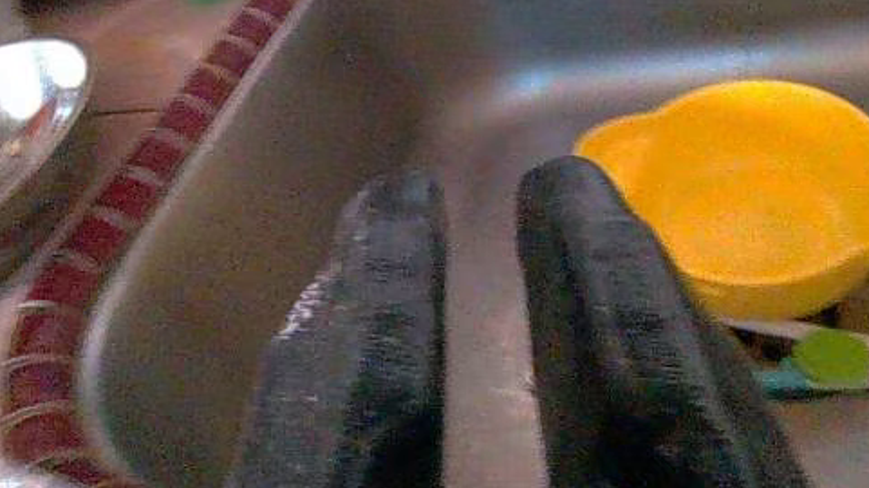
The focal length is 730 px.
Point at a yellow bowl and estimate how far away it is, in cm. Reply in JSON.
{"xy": [777, 192], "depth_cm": 31.3}
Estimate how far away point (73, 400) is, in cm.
20.7
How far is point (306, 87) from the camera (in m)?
0.33
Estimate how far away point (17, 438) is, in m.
0.18
